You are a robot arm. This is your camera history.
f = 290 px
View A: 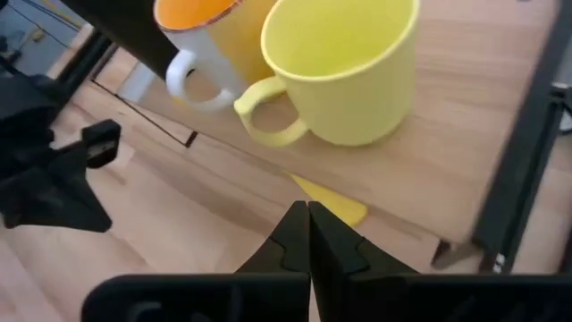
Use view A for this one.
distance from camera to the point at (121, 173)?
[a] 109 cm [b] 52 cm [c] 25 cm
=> [b]
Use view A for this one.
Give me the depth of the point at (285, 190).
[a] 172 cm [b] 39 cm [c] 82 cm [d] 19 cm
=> [b]
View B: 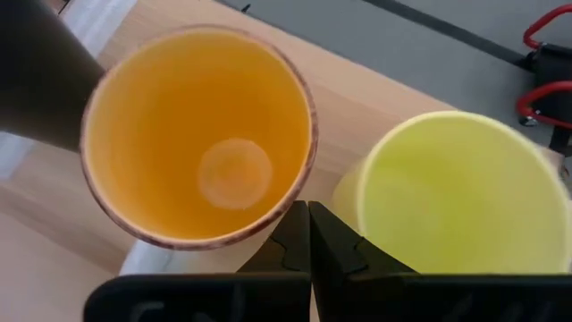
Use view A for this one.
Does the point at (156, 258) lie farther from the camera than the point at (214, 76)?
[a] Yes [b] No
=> [a]
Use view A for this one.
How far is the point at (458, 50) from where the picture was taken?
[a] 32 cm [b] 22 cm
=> [b]
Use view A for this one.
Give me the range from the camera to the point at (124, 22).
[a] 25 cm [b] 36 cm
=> [a]
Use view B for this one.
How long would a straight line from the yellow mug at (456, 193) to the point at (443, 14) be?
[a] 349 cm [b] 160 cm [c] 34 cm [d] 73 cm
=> [b]
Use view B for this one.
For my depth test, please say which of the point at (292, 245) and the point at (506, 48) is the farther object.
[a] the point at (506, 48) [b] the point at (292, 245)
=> [a]
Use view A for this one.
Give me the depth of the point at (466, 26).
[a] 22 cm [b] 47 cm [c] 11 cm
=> [a]
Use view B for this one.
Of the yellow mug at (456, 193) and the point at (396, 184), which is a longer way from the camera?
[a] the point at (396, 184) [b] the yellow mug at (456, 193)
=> [a]
